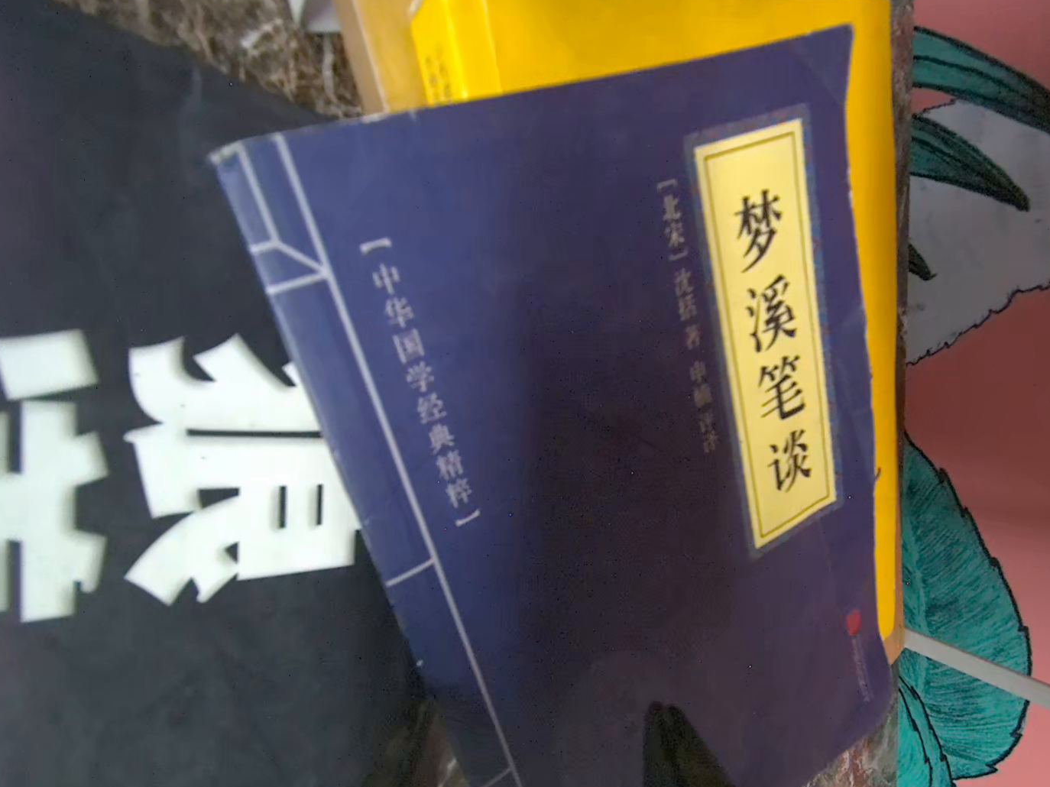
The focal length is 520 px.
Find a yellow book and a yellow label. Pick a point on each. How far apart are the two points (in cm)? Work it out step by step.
Yellow book: pixel (506, 29), depth ≈ 9.6 cm
Yellow label: pixel (750, 169), depth ≈ 11.6 cm
Offset across the image ≈ 5.6 cm
Depth offset = 11.6 - 9.6 = 2.0 cm
Distance = √(offset across the image² + depth offset²) = √(5.6² + 2.0²) = 5.9 cm
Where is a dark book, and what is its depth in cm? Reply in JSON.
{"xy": [113, 665], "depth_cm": 9.5}
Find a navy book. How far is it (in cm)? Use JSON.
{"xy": [562, 274], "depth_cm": 9.8}
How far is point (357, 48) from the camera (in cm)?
10.1
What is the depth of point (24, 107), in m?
0.082
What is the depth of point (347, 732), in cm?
12.4
